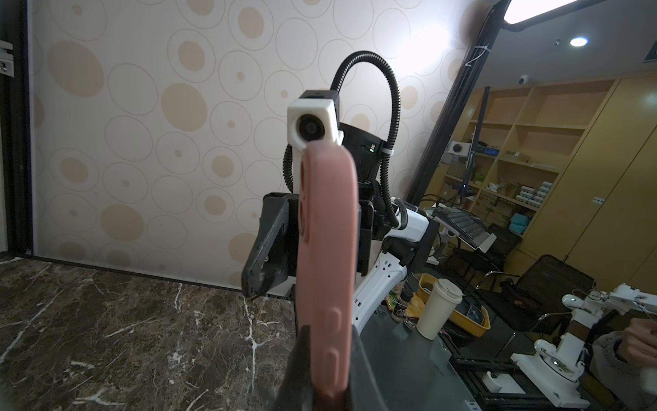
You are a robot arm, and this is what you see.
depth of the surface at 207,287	26 inches.
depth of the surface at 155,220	26 inches.
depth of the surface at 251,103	24 inches.
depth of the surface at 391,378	24 inches.
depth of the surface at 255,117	24 inches.
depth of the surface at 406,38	24 inches.
